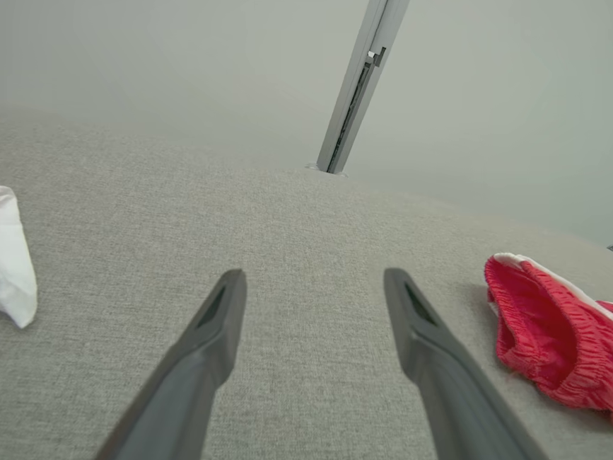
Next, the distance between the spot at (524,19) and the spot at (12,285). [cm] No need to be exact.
88 centimeters
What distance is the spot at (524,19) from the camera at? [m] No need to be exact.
0.67 meters
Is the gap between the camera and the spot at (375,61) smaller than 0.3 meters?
no
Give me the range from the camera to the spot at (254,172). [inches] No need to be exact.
15 inches
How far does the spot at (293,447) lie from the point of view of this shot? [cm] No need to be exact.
15 centimeters
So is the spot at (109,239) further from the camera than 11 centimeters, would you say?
yes
